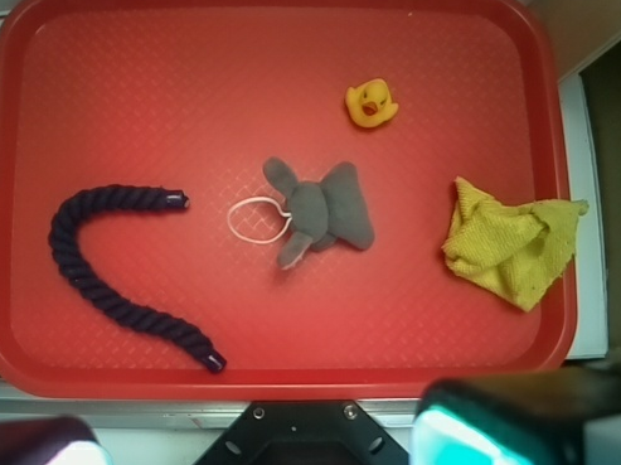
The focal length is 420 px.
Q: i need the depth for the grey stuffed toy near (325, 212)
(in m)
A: 0.271
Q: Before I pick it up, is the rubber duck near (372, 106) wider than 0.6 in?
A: yep
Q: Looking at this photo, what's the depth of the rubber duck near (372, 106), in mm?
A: 286
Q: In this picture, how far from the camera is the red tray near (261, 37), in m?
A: 0.293
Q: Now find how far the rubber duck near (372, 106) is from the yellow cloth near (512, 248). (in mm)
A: 137
